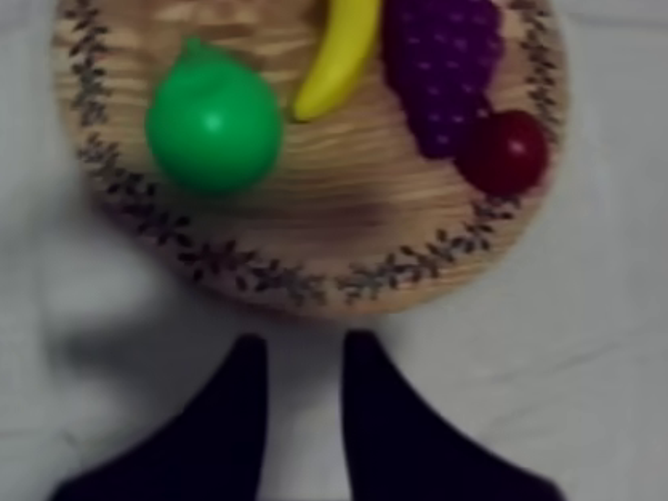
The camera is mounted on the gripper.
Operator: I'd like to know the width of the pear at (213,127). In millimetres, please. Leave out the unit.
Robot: 65
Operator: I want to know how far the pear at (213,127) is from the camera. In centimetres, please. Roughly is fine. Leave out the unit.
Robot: 26
